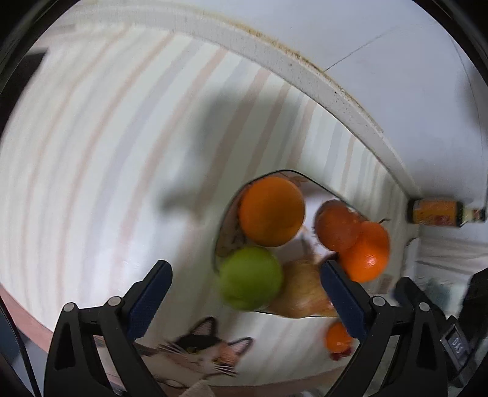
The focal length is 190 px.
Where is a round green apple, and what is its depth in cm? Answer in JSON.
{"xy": [251, 282], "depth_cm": 13.7}
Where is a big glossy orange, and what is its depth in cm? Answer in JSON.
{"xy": [271, 211], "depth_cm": 14.3}
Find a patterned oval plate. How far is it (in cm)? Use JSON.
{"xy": [225, 241], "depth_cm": 17.3}
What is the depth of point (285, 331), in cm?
22.9
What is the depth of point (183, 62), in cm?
16.6
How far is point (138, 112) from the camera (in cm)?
15.6
